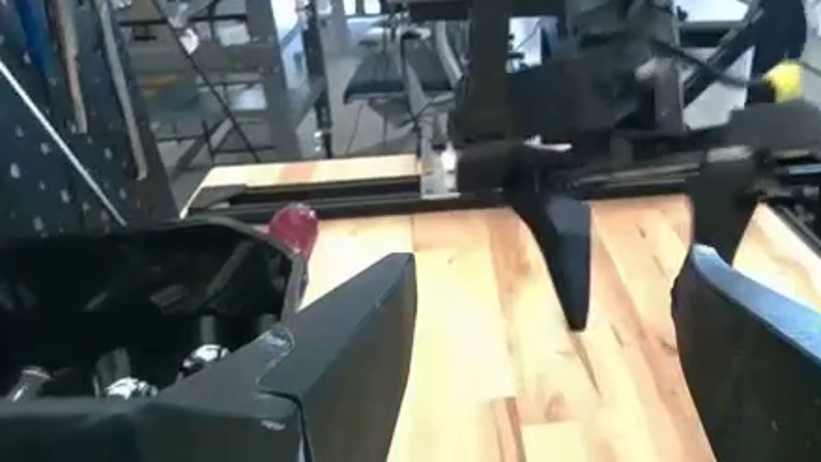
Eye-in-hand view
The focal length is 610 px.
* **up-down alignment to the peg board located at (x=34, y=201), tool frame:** down: 46 millimeters
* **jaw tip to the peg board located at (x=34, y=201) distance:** 266 millimeters
